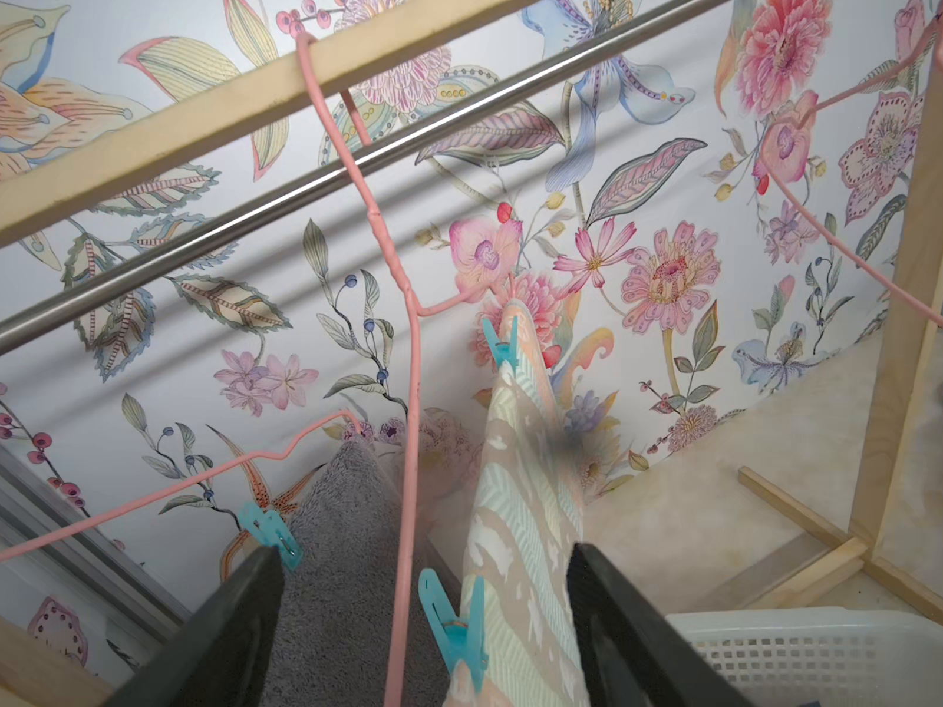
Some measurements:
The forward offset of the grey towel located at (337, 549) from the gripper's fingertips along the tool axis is 140 millimetres.
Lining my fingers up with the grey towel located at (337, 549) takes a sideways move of 68 millimetres left.
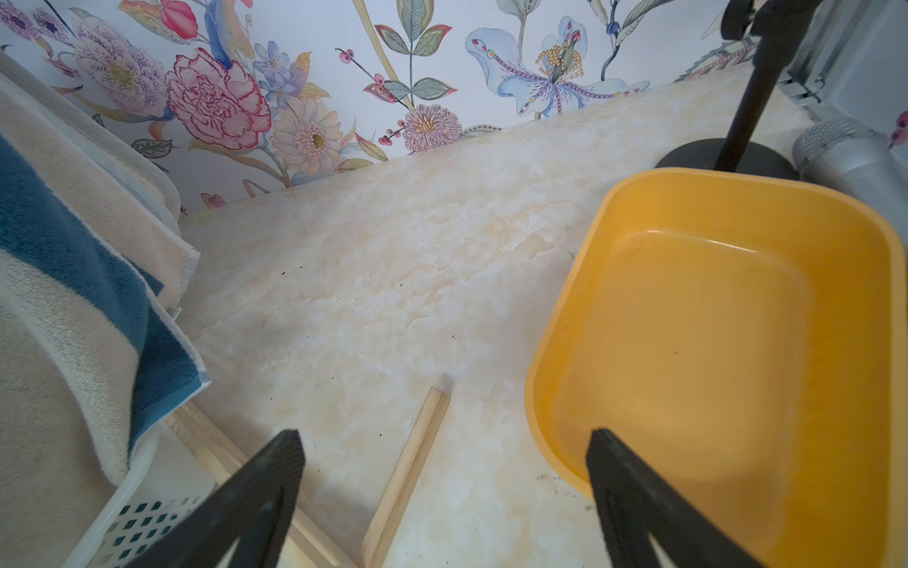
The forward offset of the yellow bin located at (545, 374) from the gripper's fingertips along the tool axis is 111 millimetres.
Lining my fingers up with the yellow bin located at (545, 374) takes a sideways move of 72 millimetres right.
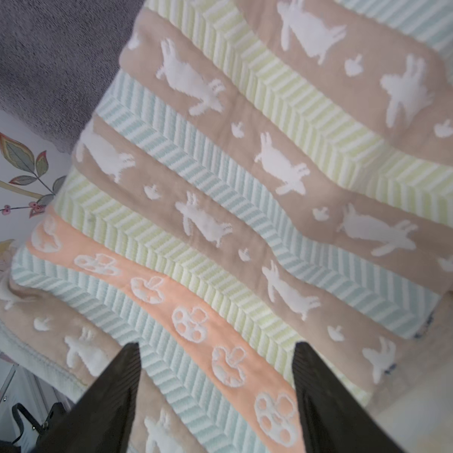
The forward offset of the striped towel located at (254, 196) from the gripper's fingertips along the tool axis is 96 millimetres.
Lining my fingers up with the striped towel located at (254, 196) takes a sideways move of 25 millimetres right.
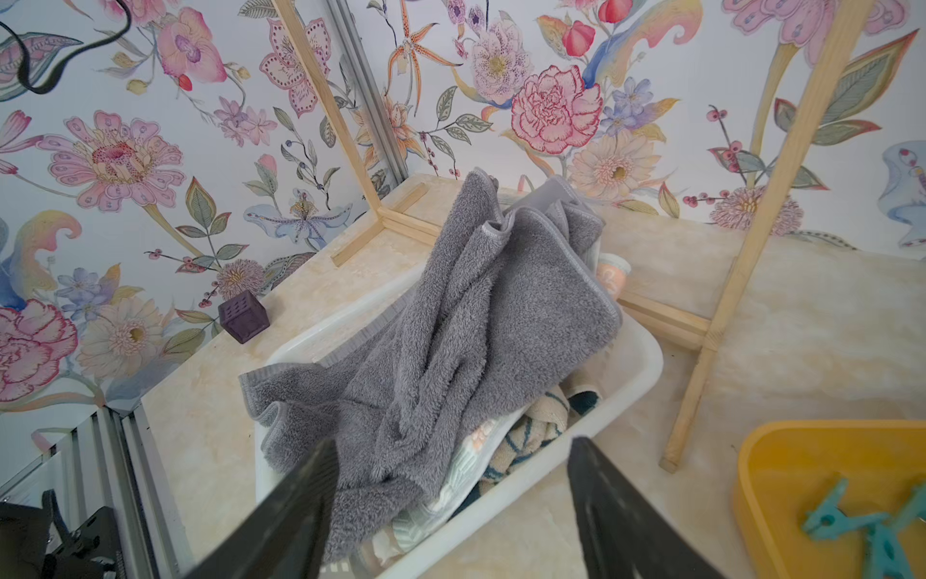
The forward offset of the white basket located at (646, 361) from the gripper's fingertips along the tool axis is 146 millimetres.
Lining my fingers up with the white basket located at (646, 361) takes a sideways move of 157 millimetres right.
